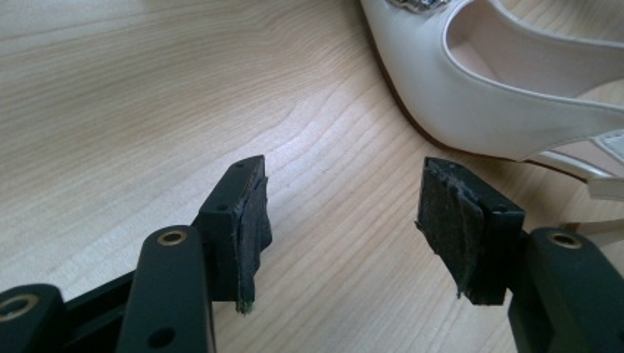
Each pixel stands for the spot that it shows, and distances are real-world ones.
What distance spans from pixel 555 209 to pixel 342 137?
0.139 m

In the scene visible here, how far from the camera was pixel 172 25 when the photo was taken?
15.5cm

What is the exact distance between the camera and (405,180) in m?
0.163

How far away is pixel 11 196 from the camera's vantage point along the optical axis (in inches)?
4.26

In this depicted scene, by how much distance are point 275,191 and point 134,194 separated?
0.055 m

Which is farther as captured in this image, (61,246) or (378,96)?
(378,96)

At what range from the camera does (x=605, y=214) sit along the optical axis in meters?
0.201

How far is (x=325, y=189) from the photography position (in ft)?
0.482

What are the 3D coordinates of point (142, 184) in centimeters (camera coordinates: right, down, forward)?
(-6.6, 0.3, 12.3)

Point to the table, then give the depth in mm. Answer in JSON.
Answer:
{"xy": [147, 111], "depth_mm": 135}

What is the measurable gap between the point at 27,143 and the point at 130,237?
0.052m

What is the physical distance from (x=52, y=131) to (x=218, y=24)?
0.091 meters

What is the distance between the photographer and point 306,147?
152mm

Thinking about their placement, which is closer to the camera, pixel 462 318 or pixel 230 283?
pixel 230 283

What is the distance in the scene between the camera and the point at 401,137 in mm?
173

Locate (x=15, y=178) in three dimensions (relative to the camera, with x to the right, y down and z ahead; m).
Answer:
(-0.103, 0.001, 0.111)

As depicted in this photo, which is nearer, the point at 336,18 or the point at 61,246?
the point at 61,246

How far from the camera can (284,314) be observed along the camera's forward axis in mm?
121
